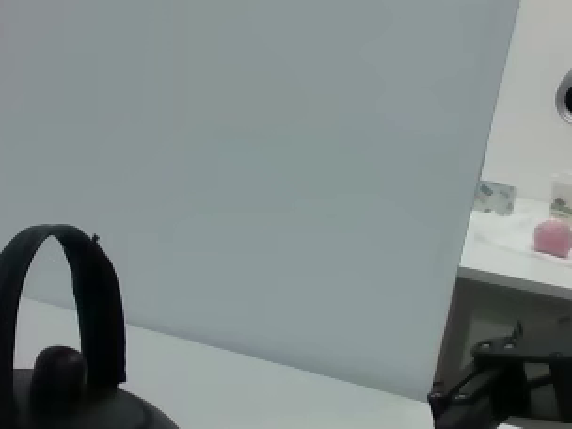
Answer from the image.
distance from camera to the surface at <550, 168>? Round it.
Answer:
approx. 243 centimetres
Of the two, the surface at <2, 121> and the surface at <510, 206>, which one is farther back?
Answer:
the surface at <510, 206>
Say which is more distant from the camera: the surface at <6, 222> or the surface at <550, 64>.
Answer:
the surface at <550, 64>
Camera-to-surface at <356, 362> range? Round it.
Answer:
approx. 86 centimetres
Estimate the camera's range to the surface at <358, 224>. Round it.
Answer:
approx. 85 centimetres
